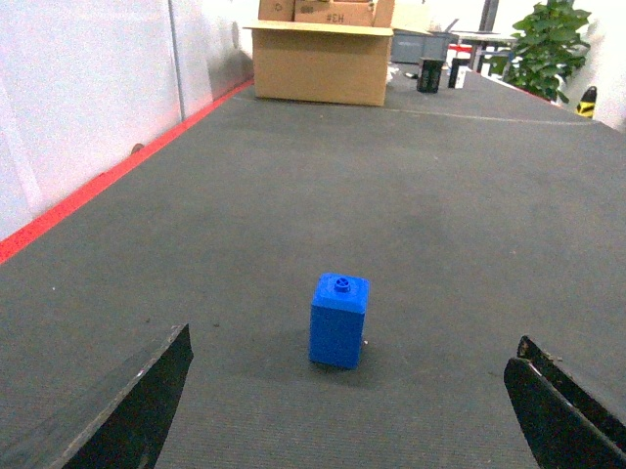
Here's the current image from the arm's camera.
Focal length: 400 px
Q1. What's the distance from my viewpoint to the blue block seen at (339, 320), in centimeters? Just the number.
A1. 33.1

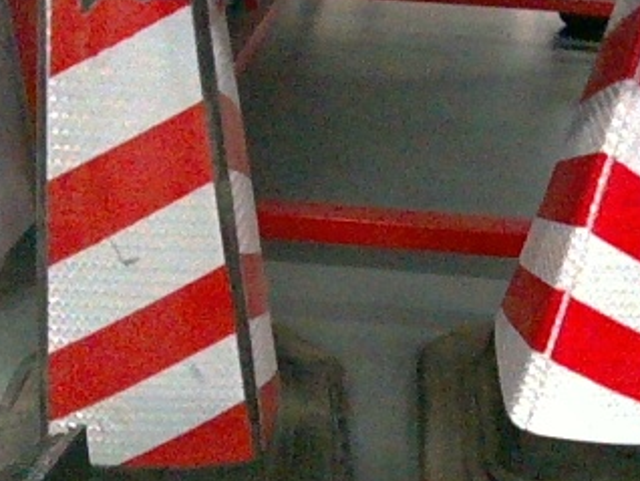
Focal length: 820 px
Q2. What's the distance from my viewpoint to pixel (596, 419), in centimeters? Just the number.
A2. 75.5

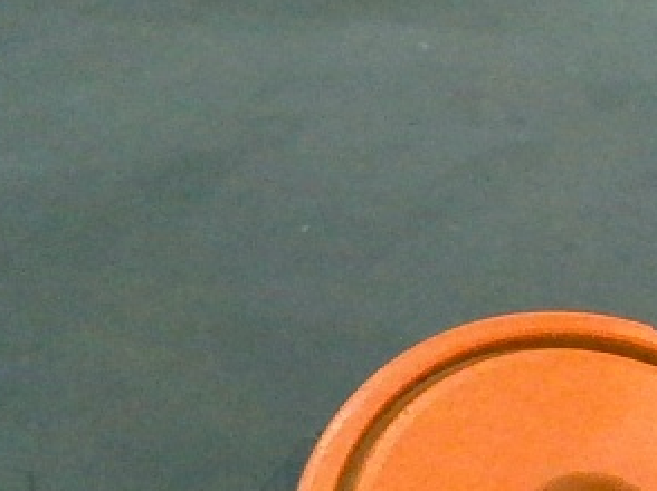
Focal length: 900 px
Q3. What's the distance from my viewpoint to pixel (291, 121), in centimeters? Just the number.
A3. 79.9

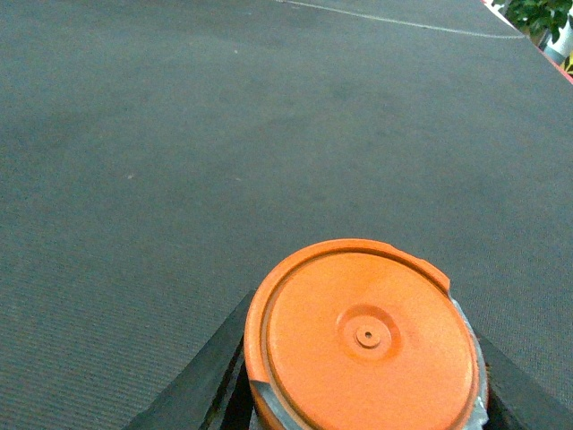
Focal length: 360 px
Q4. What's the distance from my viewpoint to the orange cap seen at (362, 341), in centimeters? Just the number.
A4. 6.6

